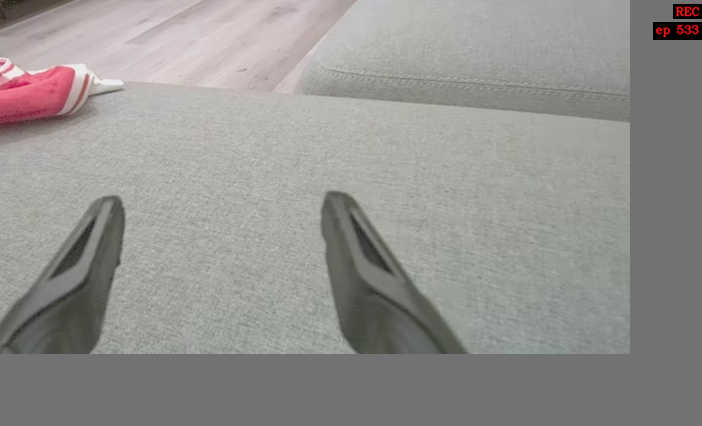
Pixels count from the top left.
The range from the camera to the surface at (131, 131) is 36.5 cm.
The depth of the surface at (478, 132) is 36.4 cm.
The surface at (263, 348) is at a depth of 20.2 cm.
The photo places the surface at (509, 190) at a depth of 29.5 cm.
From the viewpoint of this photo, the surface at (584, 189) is 30.0 cm away.
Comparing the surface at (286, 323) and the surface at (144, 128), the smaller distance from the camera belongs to the surface at (286, 323).
